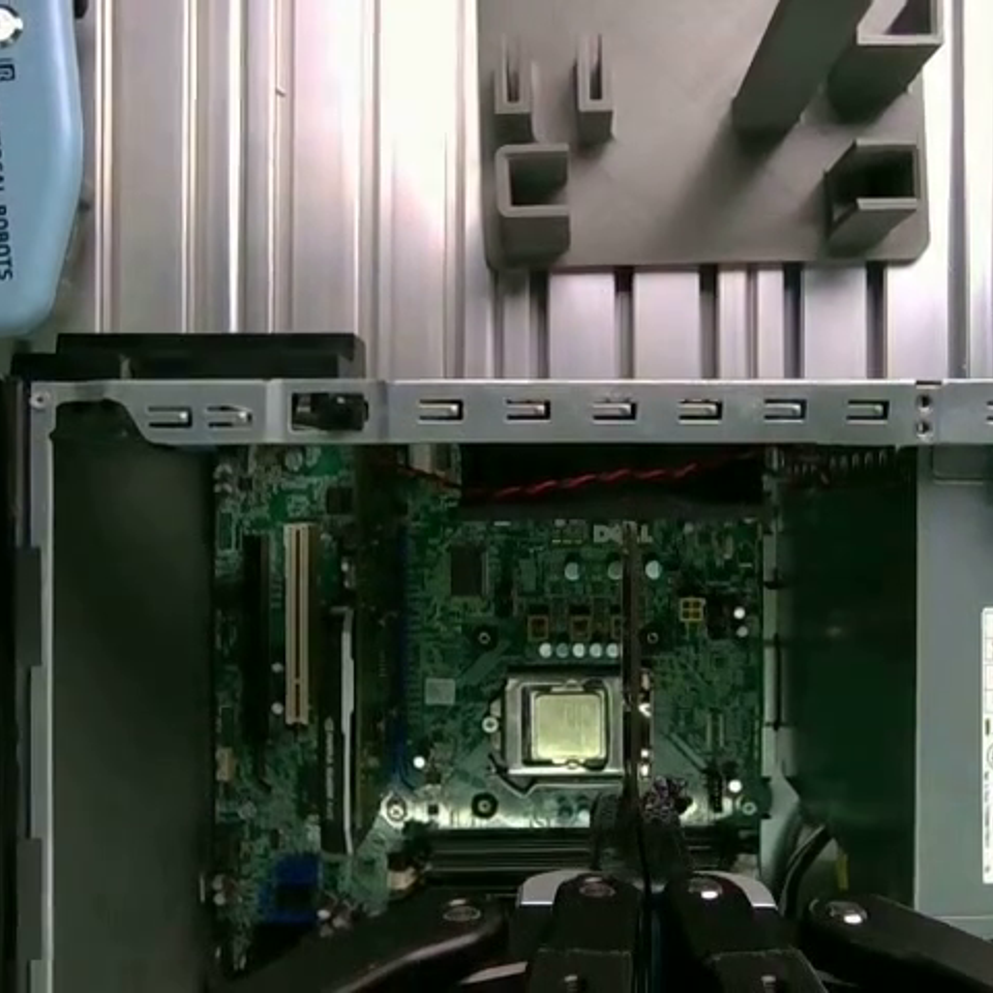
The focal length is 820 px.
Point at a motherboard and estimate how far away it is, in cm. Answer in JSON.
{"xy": [416, 667], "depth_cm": 36.4}
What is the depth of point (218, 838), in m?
0.36
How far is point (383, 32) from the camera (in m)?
0.38
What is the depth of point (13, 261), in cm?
33.3
